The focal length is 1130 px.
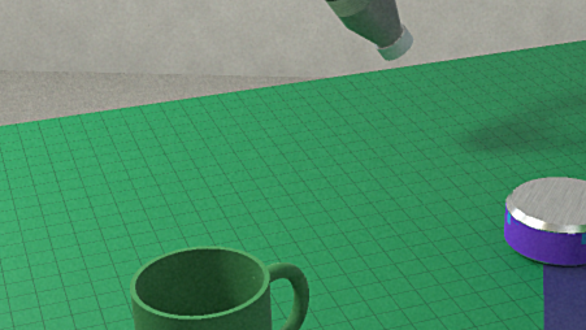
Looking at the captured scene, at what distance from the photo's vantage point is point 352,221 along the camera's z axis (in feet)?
2.887

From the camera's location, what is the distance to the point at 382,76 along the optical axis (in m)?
1.157

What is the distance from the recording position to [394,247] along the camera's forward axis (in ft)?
2.759

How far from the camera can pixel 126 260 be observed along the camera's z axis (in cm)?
83.9

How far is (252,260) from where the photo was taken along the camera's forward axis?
0.665 m

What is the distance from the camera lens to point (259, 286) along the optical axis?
26.25 inches

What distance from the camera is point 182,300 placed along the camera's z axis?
2.263 feet

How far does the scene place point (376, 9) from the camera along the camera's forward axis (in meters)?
0.888

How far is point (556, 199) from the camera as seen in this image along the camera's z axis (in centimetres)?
82.4
